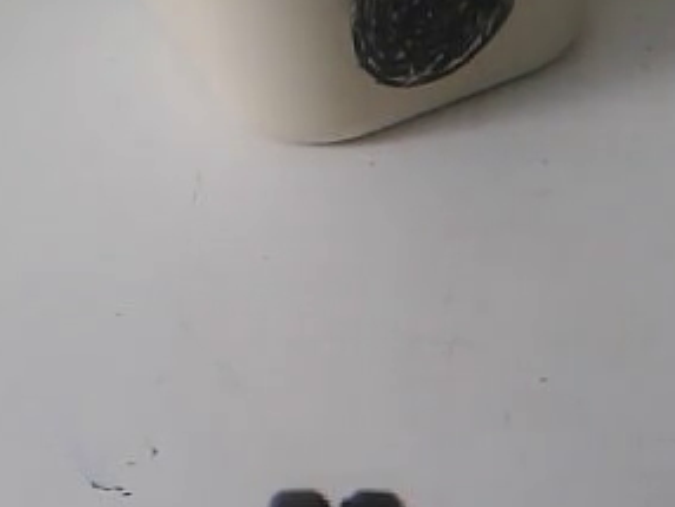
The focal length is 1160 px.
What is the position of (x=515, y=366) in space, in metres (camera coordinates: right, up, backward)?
(0.054, -0.035, -0.356)

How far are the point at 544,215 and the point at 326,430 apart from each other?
12.1 centimetres

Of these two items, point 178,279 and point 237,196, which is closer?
point 178,279

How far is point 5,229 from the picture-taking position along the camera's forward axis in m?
0.461

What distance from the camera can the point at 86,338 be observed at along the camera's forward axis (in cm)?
39.9

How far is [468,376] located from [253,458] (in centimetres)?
7.0

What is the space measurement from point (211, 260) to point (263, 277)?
0.025m

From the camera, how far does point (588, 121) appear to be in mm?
455

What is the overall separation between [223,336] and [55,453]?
0.067 meters

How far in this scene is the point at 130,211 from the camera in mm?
457

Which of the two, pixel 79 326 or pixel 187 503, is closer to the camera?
pixel 187 503

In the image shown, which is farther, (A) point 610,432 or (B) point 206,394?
(B) point 206,394

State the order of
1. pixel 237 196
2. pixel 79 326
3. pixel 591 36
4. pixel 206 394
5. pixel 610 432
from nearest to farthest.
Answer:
pixel 610 432
pixel 206 394
pixel 79 326
pixel 237 196
pixel 591 36

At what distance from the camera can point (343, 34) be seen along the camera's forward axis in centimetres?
42.8

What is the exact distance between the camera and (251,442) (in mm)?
348

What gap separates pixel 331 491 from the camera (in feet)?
1.072

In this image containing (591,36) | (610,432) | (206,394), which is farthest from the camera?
(591,36)

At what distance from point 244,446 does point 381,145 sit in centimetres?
16.4

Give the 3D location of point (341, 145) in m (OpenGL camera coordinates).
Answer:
(0.001, 0.044, -0.471)

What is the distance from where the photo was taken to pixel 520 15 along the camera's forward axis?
458 mm

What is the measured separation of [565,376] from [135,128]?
24.0 cm

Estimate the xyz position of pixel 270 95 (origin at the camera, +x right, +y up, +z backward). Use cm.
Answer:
(-2.6, 6.2, -45.2)

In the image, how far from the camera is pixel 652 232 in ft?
1.300
